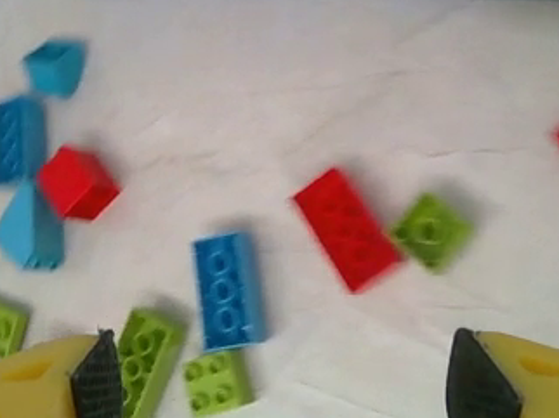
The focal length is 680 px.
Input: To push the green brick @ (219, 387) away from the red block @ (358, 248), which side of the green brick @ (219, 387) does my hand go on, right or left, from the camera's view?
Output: right
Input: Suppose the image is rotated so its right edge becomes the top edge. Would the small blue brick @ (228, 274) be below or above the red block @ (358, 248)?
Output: below
